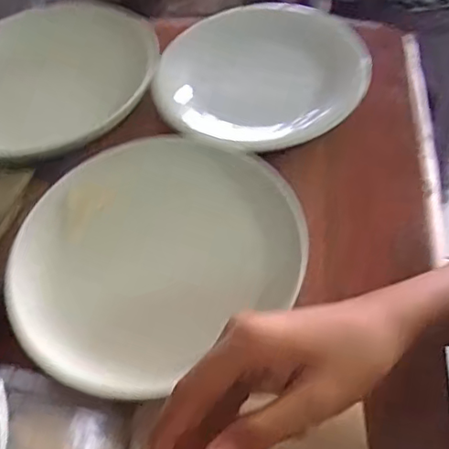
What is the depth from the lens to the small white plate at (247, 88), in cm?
55.8
